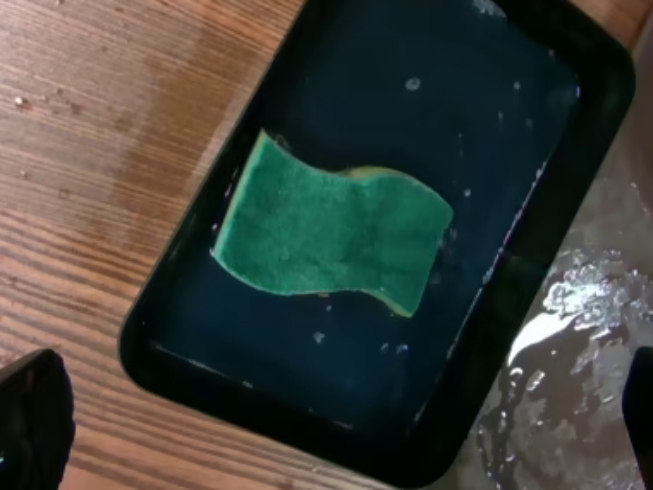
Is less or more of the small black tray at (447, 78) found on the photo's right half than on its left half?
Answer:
more
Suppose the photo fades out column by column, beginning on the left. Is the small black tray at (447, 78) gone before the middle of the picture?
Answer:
no
